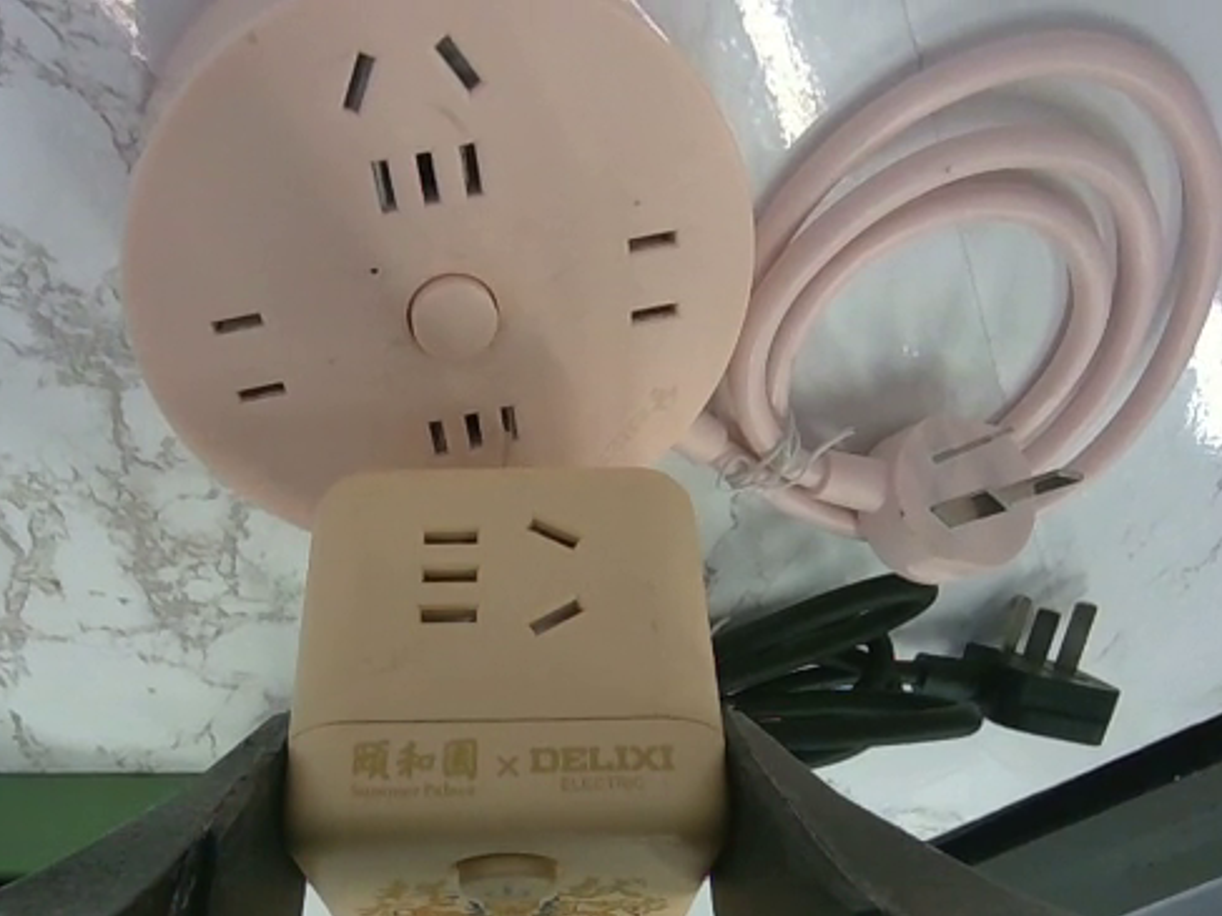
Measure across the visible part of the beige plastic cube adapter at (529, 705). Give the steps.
Real size ~ 5.4 cm
Edge pixels: (294, 705), (718, 705)
Apparent size = 718 - 294 = 424 px
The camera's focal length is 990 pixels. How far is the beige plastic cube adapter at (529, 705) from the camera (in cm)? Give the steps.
Depth = focal length * real size / apparent size = 990 * 5.4 / 424 = 12.6 cm
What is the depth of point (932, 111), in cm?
17.6
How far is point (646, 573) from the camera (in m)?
0.133
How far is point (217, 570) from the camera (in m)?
0.222
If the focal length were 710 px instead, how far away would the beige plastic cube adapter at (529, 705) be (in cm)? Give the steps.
Depth = focal length * real size / apparent size = 710 * 5.4 / 424 = 9.0 cm
